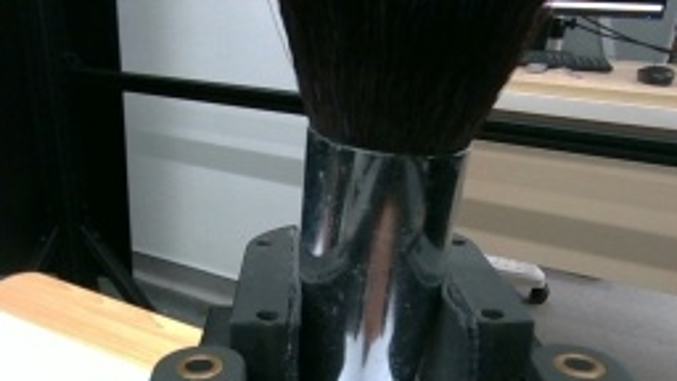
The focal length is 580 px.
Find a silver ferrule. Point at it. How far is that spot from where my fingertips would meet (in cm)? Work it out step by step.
Where the fingertips would meet: at (353, 273), depth ≈ 11.2 cm
Silver ferrule: at (382, 194), depth ≈ 7.4 cm
Forward = object depth - fingertip depth = 7.4 - 11.2 = -3.8 cm
Right of the fingertips ≈ 0.1 cm
Down from the fingertips ≈ -1.2 cm
Straight-line distance = √(forward² + right² + down²) = √((-3.8)² + 0.1² + (-1.2)²) = 4.0 cm
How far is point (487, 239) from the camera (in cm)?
139.0
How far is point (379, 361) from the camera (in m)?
0.087
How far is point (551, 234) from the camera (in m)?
1.310
